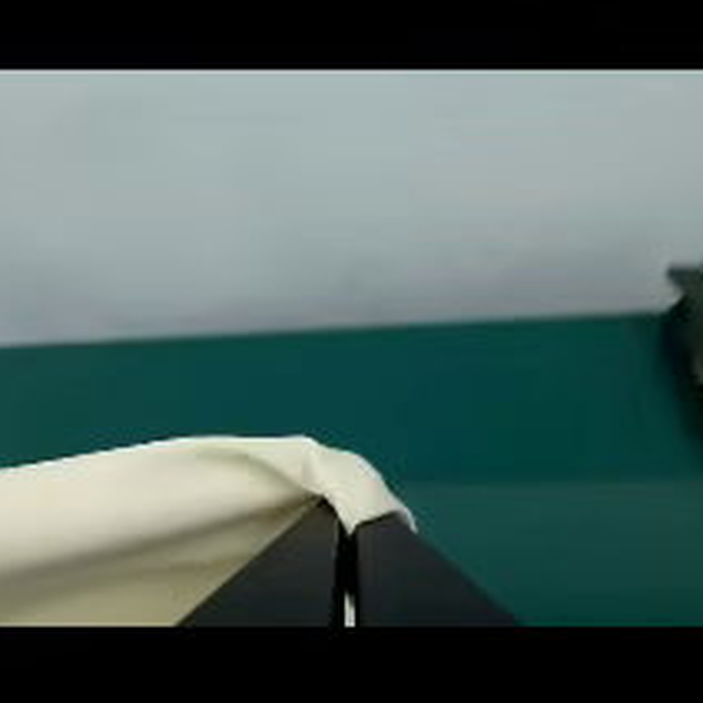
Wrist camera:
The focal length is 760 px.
In camera coordinates, point 283,578 has a depth of 114 millimetres.
The distance from point 293,538 to point 363,568 is 15 millimetres.
Relative to the camera, point 349,515 sits at a depth of 143 millimetres.
The picture puts point 293,538 at a depth of 131 millimetres.
When point 359,532 and point 243,585 are compared by camera distance, the farther is point 359,532.
Judging by eye, point 319,525 is 138 millimetres from the camera.
